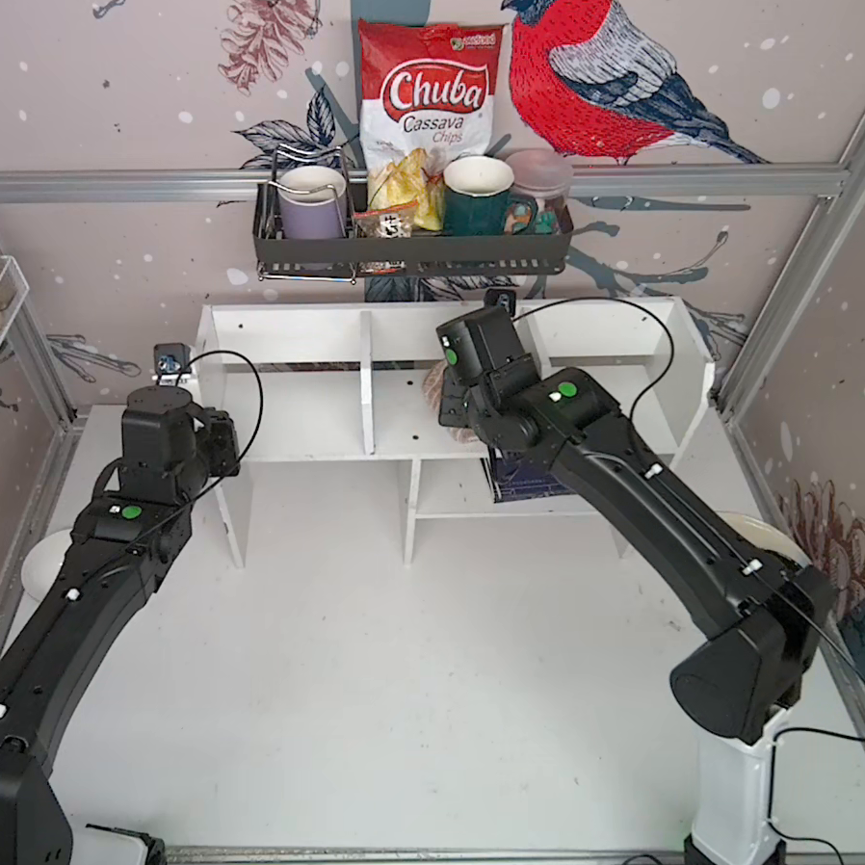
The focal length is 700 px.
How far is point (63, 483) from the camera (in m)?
1.15
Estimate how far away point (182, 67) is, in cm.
87.4
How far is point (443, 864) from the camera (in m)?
0.79
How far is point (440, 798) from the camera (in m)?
0.83
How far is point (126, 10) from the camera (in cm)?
81.6
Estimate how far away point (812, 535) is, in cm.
106.7
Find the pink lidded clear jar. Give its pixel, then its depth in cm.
(542, 175), 86.3 cm
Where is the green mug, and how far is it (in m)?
(478, 195), 0.807 m
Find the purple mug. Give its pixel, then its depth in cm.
(310, 196), 81.5 cm
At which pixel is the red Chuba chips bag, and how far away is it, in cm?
(429, 88), 79.6 cm
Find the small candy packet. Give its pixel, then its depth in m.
(395, 222), 0.859 m
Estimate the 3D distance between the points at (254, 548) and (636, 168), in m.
0.76
